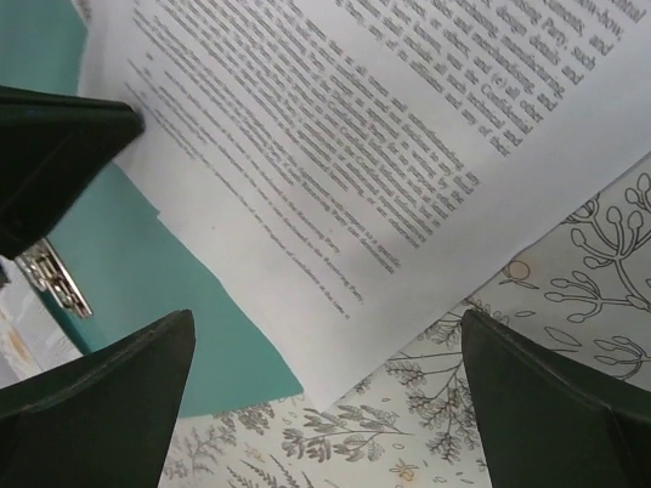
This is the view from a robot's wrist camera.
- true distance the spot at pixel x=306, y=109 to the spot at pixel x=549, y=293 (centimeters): 10.4
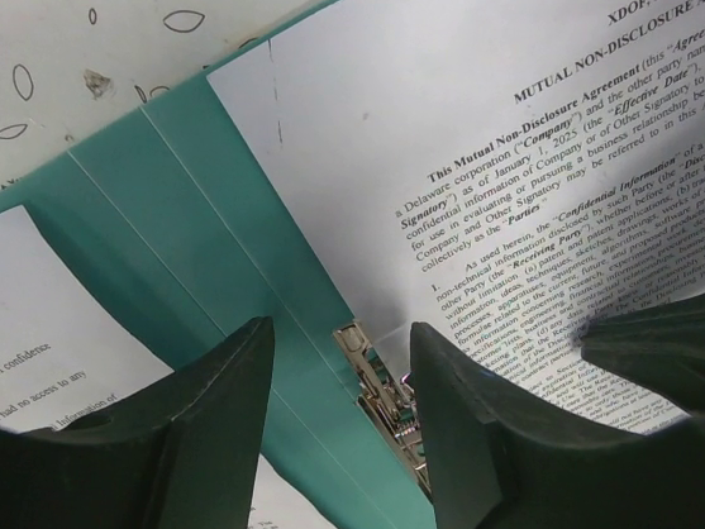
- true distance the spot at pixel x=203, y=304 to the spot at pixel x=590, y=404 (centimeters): 16.6
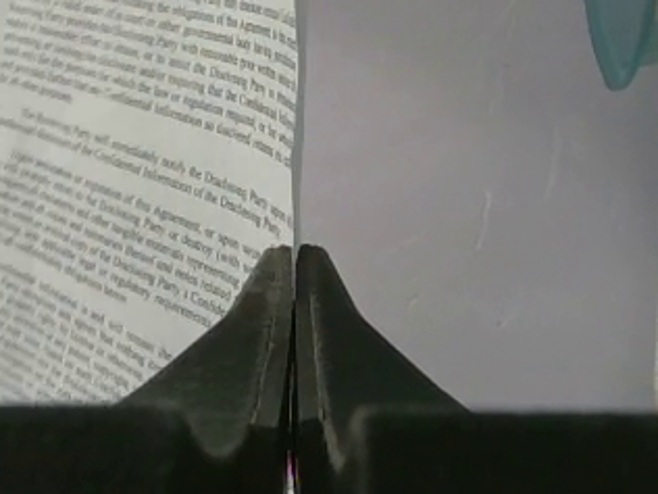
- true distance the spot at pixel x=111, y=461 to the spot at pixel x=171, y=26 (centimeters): 14.7
